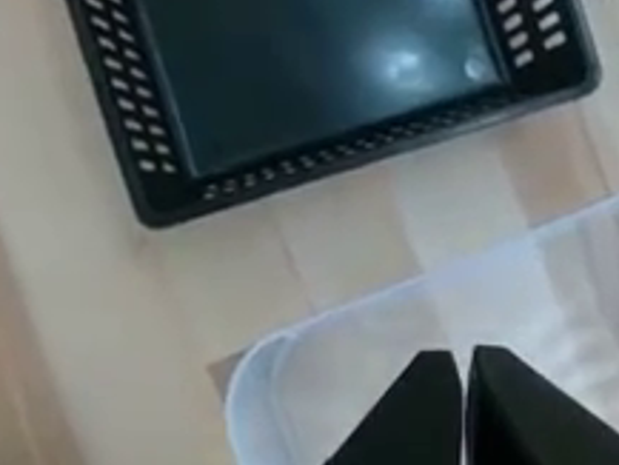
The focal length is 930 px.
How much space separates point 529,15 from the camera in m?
0.321

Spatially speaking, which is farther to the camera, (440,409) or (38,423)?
(38,423)

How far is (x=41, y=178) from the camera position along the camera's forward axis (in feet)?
1.135

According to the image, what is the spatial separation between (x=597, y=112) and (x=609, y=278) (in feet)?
0.211

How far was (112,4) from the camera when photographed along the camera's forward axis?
1.077ft

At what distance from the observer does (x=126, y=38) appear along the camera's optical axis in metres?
0.331

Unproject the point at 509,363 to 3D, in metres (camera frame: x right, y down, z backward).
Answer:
(0.022, 0.014, -0.100)

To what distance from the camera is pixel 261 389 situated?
349mm

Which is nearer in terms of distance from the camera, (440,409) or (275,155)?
(440,409)

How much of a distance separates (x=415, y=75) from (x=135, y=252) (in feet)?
0.405

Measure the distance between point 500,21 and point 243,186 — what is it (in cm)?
11.9

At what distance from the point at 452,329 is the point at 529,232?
0.156ft

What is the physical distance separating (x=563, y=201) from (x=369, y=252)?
0.255ft

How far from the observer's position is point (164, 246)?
1.140ft

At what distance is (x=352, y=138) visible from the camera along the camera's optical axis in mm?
348

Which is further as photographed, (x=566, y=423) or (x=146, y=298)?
(x=146, y=298)

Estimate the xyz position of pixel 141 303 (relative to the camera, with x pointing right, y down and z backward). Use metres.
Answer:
(-0.061, 0.026, -0.347)

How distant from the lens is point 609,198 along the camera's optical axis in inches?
13.92

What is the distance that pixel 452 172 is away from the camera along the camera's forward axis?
351 mm

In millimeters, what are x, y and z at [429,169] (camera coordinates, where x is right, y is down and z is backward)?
(46, -24, -351)
